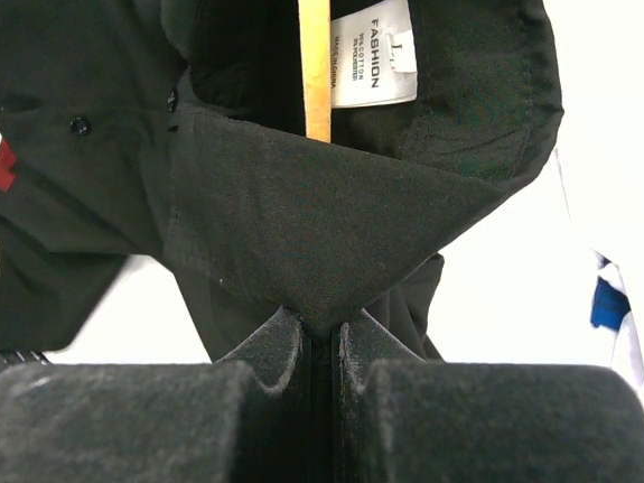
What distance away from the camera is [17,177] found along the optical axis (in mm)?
354

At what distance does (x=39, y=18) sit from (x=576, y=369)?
375 millimetres

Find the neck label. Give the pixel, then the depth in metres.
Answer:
(372,62), 0.140 metres

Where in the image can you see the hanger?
(314, 47)

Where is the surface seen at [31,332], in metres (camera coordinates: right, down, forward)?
(-0.227, 0.071, 0.342)

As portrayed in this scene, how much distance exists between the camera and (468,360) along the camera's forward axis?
34.5 cm

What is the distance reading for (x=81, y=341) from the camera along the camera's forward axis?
0.352 m

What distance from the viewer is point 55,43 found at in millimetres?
303

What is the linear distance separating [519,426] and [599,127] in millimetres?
426

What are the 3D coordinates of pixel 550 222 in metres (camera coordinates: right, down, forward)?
(0.195, -0.016, 0.371)

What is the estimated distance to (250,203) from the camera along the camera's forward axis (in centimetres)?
12.4

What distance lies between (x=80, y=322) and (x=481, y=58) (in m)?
0.347

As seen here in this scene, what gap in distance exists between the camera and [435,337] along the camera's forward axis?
34.9 cm

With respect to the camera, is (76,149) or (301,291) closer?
(301,291)

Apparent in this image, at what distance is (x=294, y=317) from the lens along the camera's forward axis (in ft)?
0.342

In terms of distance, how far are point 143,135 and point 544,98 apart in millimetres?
284

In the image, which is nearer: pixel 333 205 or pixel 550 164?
pixel 333 205

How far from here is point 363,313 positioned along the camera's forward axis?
10.7cm

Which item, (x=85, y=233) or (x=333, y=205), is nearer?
(x=333, y=205)
